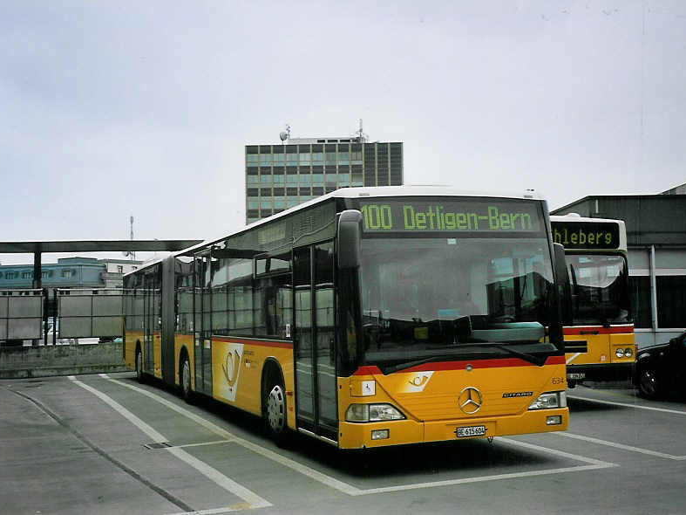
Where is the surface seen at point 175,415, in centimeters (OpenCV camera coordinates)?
(-280, 263, 1415)

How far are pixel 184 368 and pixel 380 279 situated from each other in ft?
27.9

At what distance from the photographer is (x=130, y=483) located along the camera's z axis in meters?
8.45

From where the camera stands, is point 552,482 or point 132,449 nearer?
point 552,482

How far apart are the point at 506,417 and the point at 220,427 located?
5.42 m

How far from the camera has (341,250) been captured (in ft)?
25.3

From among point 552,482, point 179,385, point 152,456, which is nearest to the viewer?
point 552,482

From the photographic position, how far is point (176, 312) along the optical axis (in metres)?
16.1

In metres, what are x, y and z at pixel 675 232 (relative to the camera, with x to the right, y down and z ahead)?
(7.00, -0.52, 17.60)

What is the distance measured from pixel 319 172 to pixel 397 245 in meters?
4.30

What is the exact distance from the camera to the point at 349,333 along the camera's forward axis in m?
7.99

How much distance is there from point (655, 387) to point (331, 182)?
7.59m

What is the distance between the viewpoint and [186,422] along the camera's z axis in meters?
13.2

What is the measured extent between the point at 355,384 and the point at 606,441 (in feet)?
13.3

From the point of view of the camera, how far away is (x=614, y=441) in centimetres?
1027

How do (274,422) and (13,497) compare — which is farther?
(274,422)

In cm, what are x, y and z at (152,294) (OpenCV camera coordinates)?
(-415, 81, 1839)

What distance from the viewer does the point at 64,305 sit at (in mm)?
25362

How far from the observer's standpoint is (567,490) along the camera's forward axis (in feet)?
24.4

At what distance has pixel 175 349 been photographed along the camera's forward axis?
53.6 feet

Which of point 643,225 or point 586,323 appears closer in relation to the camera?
point 586,323

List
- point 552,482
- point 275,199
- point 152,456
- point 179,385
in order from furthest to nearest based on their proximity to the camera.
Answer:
1. point 179,385
2. point 275,199
3. point 152,456
4. point 552,482

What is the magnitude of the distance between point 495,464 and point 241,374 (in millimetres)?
4203
